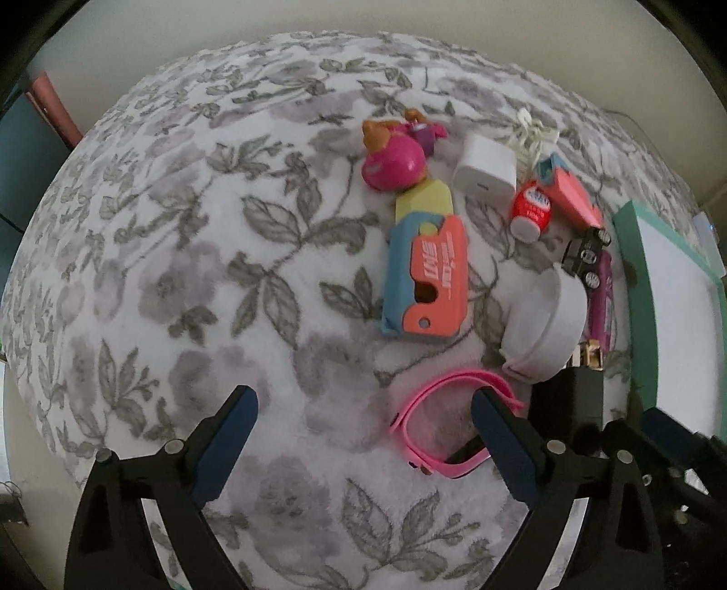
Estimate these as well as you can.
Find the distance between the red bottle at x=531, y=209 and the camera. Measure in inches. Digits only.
5.8
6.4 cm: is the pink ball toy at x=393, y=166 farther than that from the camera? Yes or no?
Yes
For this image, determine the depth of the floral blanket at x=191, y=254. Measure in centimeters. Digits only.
16.1
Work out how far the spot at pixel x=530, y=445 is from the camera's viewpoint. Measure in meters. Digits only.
0.067
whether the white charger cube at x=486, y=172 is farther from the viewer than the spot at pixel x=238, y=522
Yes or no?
Yes
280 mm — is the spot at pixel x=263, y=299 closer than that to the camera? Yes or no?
Yes
